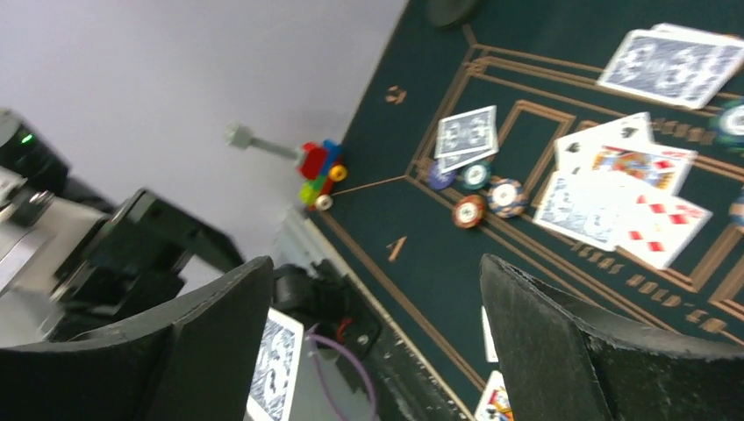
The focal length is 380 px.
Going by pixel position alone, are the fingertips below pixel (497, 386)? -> no
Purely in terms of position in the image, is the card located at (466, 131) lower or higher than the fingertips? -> higher
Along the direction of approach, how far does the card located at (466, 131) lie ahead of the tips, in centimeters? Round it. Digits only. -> 37
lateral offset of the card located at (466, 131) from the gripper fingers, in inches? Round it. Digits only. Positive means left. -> -5
